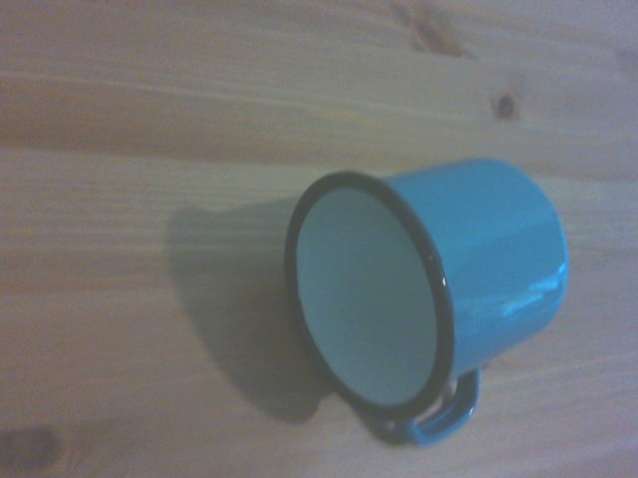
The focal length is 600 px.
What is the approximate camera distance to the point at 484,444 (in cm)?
27.4

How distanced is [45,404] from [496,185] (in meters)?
0.177

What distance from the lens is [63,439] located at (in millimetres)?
206

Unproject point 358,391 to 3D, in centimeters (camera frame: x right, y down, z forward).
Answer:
(1.6, 5.6, 23.3)

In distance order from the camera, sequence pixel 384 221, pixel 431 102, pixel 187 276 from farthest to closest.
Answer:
1. pixel 431 102
2. pixel 187 276
3. pixel 384 221

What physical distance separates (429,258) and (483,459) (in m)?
0.125

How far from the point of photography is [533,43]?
0.416 m

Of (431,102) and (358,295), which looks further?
(431,102)

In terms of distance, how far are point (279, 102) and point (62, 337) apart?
15.5cm

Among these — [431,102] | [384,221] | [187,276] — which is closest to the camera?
[384,221]

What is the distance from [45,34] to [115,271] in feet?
0.380

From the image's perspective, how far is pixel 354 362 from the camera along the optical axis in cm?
23.4

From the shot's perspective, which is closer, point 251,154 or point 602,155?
point 251,154

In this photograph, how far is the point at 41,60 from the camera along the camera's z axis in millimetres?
262

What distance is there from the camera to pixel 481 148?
0.354m

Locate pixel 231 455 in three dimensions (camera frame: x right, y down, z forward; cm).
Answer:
(-3.1, 7.8, 22.6)

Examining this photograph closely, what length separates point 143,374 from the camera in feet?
0.738

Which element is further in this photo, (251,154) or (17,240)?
(251,154)

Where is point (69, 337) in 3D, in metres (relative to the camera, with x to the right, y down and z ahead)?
(-0.089, 0.033, 0.220)

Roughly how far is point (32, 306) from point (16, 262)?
0.018 meters

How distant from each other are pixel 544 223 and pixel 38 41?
0.224m

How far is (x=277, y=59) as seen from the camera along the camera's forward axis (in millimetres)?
316

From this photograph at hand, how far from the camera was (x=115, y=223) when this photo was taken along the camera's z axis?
245mm
